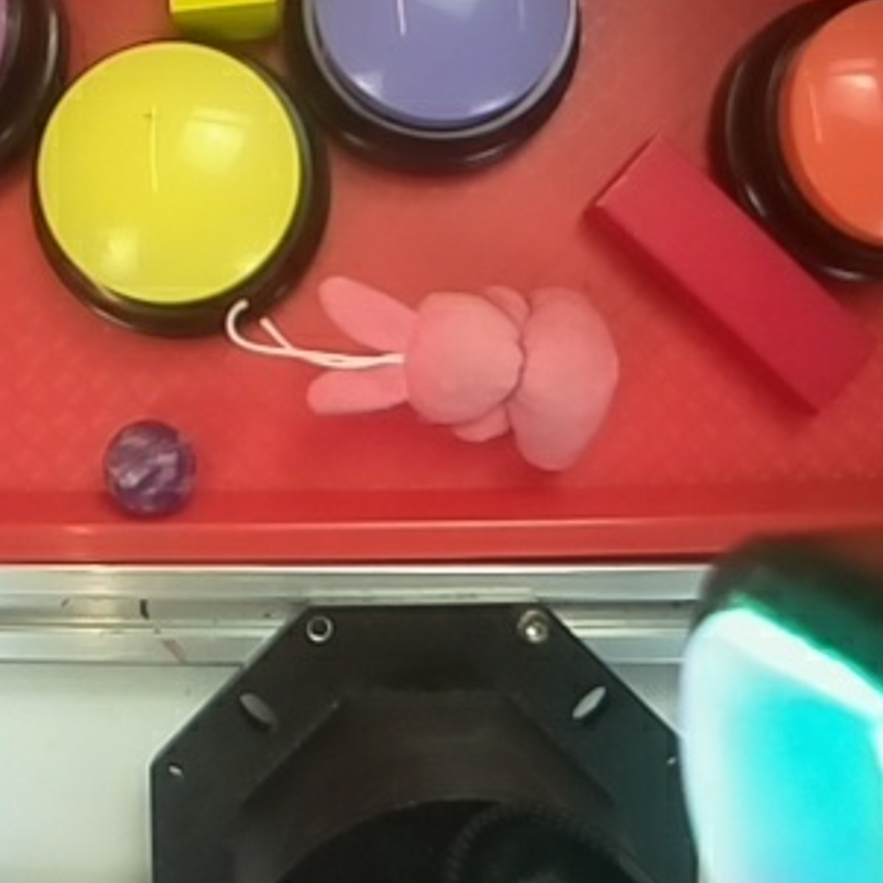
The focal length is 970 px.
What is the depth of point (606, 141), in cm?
28.8
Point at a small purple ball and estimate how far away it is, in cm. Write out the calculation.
Location: (147, 469)
Endpoints: (150, 422), (150, 518)
Apparent span = 518 - 422 = 96 px
True span ≈ 2.7 cm
Depth = focal length · true span / apparent span = 970 · 2.7 / 96 = 27.3 cm
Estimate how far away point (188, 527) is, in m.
0.276
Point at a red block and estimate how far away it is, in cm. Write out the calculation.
Location: (729, 273)
Endpoints: (623, 173), (850, 379)
Apparent span = √((850 - 623)² + (379 - 173)²) = 307 px
True span ≈ 9.1 cm
Depth = focal length · true span / apparent span = 970 · 9.1 / 307 = 28.8 cm
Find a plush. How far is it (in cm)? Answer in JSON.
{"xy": [475, 366], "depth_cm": 24.9}
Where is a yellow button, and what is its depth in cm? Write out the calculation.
Location: (173, 171)
Endpoints: (43, 246), (306, 125)
Apparent span = √((306 - 43)² + (246 - 125)²) = 289 px
True span ≈ 7.8 cm
Depth = focal length · true span / apparent span = 970 · 7.8 / 289 = 26.2 cm
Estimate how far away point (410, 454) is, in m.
0.288
